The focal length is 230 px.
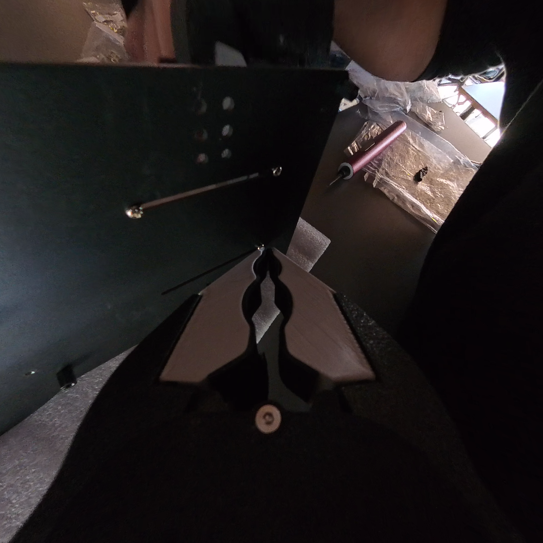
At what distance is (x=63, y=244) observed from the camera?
0.246 feet

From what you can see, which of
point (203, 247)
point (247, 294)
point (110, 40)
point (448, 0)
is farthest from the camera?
point (110, 40)

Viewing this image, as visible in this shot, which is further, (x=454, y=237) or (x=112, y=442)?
(x=454, y=237)

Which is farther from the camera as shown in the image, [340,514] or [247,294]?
[247,294]

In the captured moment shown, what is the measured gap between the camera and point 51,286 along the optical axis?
0.271 ft

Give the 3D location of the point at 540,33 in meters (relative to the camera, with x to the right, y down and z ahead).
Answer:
(0.207, -0.182, 0.175)

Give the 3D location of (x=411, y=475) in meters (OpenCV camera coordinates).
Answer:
(0.027, 0.039, 0.043)

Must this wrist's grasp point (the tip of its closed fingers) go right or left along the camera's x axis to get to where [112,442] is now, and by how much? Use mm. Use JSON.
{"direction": "left", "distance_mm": 35}

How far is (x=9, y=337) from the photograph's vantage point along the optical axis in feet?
0.28

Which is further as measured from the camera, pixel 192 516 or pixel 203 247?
pixel 203 247

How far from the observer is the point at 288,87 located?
89 mm

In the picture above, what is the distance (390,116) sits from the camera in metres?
0.36

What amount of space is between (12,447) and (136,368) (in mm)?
116

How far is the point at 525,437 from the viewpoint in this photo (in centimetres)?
12.6

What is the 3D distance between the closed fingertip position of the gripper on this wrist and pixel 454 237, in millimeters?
164

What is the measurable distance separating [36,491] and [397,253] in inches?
12.13

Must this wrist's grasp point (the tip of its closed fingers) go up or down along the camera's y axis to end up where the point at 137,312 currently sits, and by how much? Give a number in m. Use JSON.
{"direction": "down", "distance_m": 0.037}

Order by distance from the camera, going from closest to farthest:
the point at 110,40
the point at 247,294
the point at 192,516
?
the point at 192,516 → the point at 247,294 → the point at 110,40

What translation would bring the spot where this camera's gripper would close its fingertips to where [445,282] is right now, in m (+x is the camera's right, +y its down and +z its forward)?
(0.147, 0.023, 0.039)

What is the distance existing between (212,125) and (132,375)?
8.4cm

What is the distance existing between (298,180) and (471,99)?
2.35 m

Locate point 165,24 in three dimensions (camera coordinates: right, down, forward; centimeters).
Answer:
(-6.1, -14.1, 13.1)

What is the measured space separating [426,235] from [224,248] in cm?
25.3

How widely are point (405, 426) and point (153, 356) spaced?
0.07m

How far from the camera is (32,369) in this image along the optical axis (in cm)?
10.2

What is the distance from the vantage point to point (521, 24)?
0.18 metres

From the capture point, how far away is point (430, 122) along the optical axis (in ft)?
1.27
